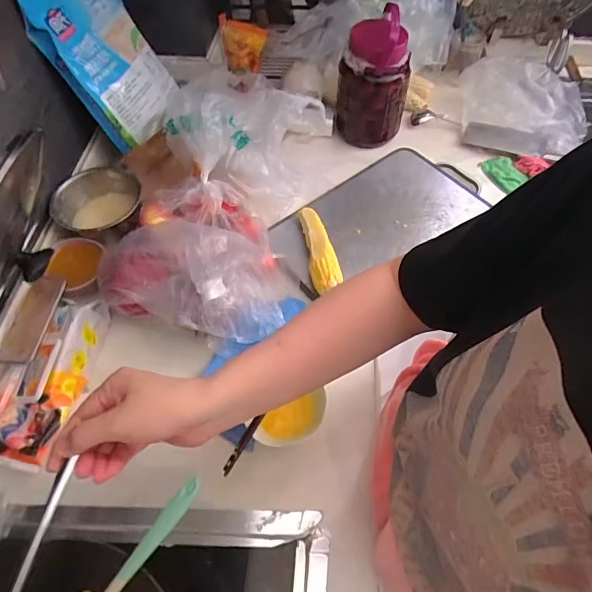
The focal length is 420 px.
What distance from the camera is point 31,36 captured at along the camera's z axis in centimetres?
68.9

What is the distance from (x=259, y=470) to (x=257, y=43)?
0.856 m

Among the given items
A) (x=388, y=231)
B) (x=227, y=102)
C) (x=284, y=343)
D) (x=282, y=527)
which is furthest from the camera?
(x=388, y=231)

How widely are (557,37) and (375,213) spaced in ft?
2.196

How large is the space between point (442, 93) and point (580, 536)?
99.7 centimetres

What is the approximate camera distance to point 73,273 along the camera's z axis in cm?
74.8

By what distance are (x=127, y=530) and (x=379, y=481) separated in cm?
35.5

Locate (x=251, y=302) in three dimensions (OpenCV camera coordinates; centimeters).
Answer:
(-6.8, 1.0, 66.7)

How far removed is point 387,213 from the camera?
83.1 cm

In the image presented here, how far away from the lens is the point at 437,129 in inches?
37.67

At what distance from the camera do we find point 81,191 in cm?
81.2

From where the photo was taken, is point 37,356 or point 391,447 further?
point 37,356

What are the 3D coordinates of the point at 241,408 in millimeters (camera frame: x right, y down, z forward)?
(-46, 95, 368)

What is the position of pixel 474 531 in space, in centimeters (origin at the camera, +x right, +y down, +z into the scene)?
(11.9, 15.6, 28.1)

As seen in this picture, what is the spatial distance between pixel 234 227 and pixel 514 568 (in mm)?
609

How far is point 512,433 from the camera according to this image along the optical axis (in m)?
0.252

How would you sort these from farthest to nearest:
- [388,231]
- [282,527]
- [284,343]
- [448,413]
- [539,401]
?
[388,231] > [282,527] > [284,343] > [448,413] > [539,401]

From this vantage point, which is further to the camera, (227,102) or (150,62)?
(150,62)

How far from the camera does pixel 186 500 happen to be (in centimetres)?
44.4

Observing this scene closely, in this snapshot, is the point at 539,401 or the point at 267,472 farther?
the point at 267,472

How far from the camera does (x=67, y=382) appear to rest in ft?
2.171

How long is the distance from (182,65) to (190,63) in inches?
0.76

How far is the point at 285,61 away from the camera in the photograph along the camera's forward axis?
92.9 centimetres
